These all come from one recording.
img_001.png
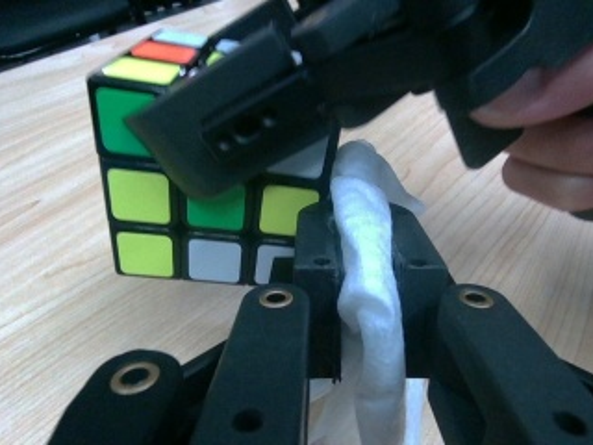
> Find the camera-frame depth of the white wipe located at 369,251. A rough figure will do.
9 cm
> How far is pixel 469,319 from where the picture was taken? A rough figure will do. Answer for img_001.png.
8 cm
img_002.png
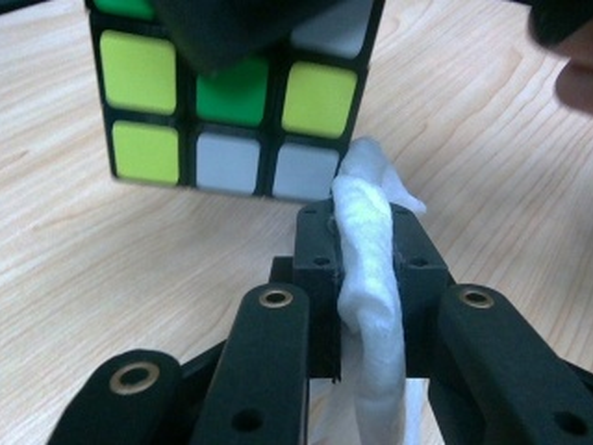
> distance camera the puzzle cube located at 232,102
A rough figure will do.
9 cm
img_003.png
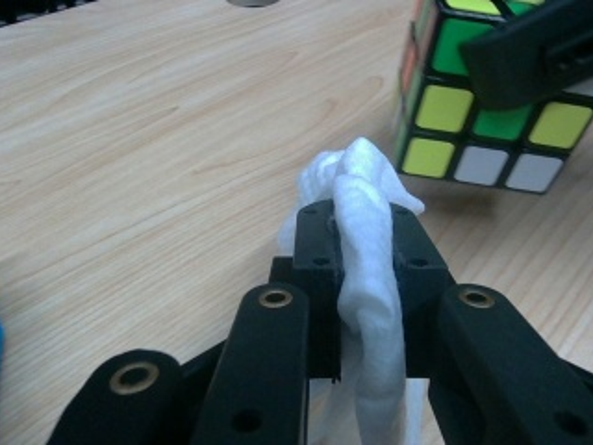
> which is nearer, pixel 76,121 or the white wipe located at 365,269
the white wipe located at 365,269
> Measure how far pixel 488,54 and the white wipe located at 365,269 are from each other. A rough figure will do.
7 cm
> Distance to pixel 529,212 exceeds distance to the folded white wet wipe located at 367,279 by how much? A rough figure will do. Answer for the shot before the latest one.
11 cm
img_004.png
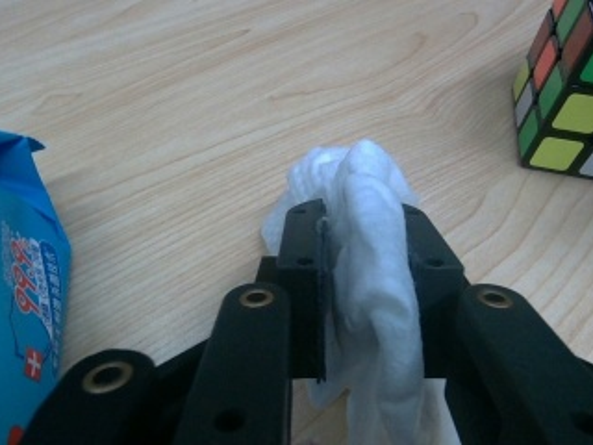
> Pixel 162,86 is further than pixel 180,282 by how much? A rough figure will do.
6 cm
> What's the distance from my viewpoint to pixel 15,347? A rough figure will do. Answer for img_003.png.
15 cm
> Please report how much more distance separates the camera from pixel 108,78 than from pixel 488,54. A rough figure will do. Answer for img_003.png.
17 cm
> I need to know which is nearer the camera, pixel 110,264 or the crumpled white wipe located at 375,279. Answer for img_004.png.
the crumpled white wipe located at 375,279
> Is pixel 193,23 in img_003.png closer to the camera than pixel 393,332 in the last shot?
no
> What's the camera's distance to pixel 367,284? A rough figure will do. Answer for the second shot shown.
7 cm
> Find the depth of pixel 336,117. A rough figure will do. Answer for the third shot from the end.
9 cm
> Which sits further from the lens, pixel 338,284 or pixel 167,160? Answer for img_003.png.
pixel 167,160
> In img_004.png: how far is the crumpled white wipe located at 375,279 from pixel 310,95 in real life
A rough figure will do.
13 cm
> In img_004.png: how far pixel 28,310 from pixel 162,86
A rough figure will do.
13 cm
